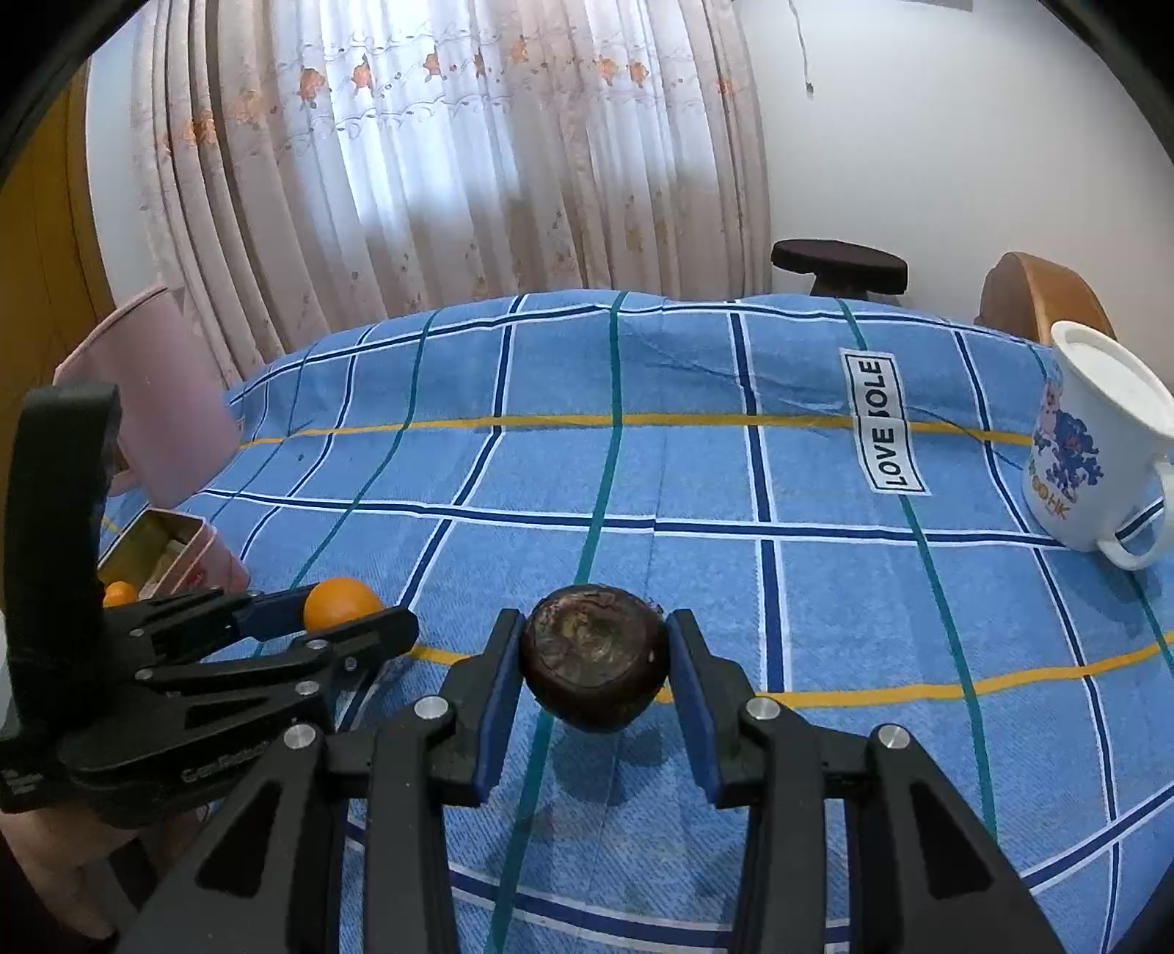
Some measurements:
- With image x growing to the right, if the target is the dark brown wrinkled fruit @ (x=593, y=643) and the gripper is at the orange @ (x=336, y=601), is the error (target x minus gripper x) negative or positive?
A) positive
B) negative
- A
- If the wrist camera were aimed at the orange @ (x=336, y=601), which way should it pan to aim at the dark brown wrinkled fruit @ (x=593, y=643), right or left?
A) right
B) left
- A
